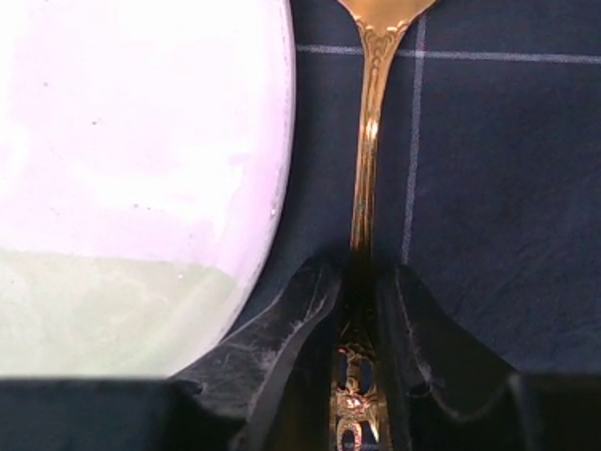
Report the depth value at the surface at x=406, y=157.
Around 5.3 in.

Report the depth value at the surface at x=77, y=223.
Around 6.0 in.

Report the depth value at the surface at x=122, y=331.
Around 6.4 in.

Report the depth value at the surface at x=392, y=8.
Around 4.6 in.

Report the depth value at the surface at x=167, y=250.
Around 5.9 in.

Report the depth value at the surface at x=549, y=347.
Around 5.8 in.

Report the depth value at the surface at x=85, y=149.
The surface at x=85, y=149 sits about 5.7 in away.

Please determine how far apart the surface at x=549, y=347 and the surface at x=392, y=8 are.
About 3.5 in, straight-line.

